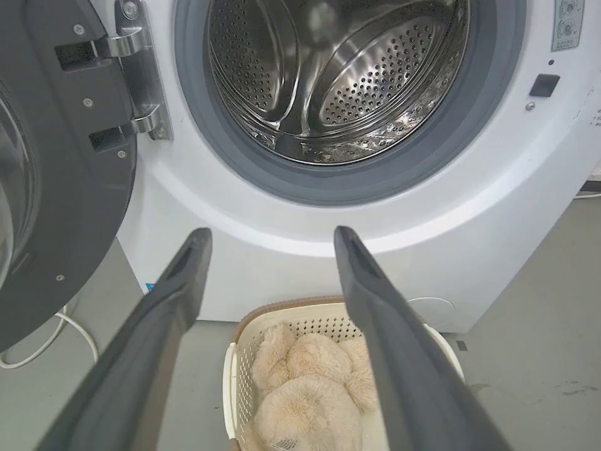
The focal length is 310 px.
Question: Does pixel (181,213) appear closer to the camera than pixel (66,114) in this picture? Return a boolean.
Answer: False

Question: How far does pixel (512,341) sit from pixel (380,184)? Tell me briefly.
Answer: Around 490 millimetres.

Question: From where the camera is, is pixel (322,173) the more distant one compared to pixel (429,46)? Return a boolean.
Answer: False

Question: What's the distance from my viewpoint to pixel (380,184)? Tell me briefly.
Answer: That's 391 millimetres.

